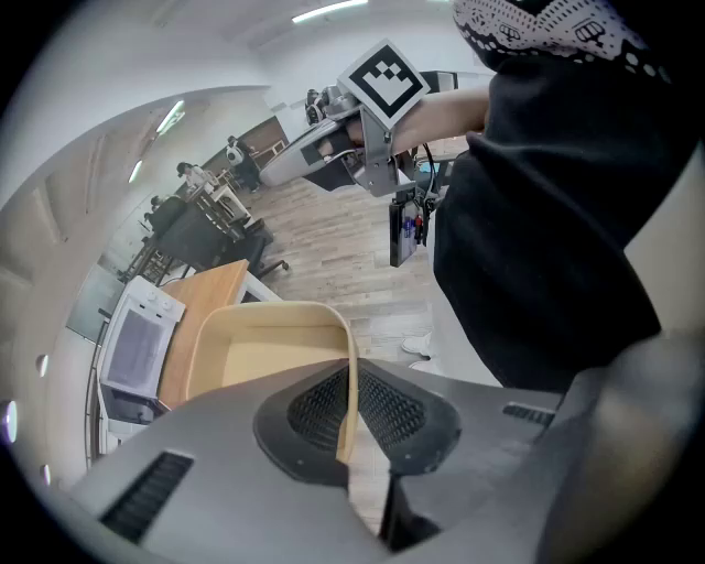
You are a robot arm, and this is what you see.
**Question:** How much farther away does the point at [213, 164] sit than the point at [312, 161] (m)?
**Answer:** 2.43 m

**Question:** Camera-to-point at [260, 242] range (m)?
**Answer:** 1.23 m

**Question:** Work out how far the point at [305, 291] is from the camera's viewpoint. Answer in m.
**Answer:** 1.37 m

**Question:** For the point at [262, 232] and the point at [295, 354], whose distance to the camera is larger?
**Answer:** the point at [262, 232]

